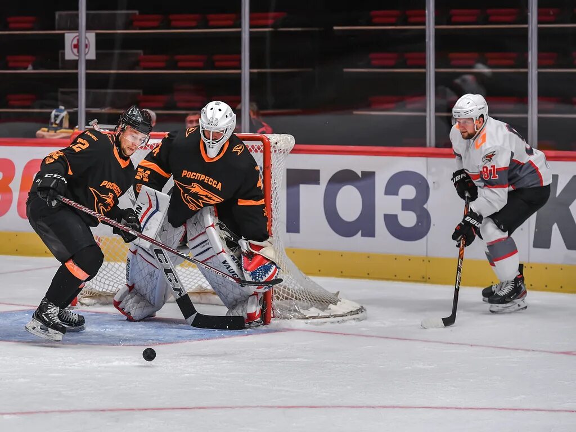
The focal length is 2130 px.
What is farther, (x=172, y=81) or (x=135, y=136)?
(x=172, y=81)

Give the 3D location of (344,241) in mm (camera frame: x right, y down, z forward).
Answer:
(339, 154, 12773)

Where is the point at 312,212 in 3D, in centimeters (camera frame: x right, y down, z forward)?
(15, -2, 1291)

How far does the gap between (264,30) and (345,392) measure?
12.0m

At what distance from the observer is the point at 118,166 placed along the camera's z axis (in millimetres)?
8922

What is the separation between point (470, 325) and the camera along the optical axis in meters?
9.95

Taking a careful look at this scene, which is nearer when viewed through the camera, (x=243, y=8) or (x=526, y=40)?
(x=243, y=8)

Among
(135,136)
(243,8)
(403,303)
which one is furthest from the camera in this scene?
(243,8)

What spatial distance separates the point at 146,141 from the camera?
30.7 ft

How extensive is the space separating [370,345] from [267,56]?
9.98 metres

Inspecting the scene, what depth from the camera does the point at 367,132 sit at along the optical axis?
1759cm

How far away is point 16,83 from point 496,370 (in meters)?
12.5

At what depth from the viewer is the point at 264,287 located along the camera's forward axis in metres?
9.48

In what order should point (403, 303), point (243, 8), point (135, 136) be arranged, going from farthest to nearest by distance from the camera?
1. point (243, 8)
2. point (403, 303)
3. point (135, 136)

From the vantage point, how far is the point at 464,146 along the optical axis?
10.6 m

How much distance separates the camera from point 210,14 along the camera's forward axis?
1998cm

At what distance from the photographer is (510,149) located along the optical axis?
34.1 ft

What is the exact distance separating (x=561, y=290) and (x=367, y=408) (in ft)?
17.0

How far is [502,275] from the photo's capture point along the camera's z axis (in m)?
10.6

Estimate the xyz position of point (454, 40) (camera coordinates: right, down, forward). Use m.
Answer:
(1.36, -1.44, 17.47)

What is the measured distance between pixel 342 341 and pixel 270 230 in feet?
2.94

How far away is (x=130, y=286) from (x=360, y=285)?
2.73m
